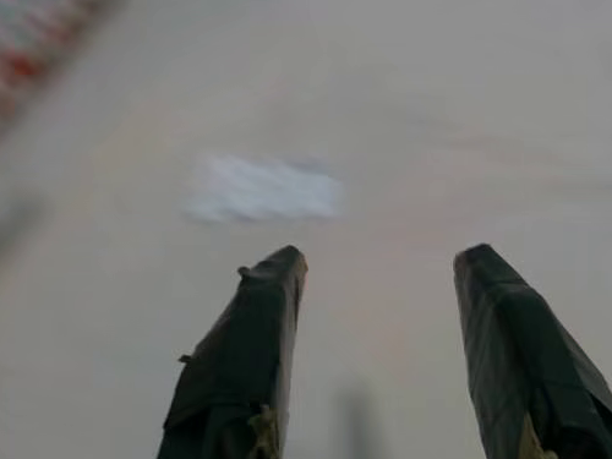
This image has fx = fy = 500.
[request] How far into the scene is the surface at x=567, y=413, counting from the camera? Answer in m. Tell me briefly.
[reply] Along the camera's viewing axis, the surface at x=567, y=413 is 0.061 metres out.
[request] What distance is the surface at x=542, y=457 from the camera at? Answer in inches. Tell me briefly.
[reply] In this image, the depth of the surface at x=542, y=457 is roughly 2.5 inches.
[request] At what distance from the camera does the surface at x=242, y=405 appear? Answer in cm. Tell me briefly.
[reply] The camera is separated from the surface at x=242, y=405 by 6.5 centimetres.
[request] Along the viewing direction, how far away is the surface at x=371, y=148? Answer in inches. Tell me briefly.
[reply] The surface at x=371, y=148 is at a depth of 13.4 inches.
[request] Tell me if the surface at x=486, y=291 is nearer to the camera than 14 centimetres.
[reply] Yes
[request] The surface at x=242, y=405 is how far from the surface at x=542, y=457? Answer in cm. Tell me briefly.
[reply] distance from the surface at x=542, y=457 to the surface at x=242, y=405 is roughly 3.9 centimetres
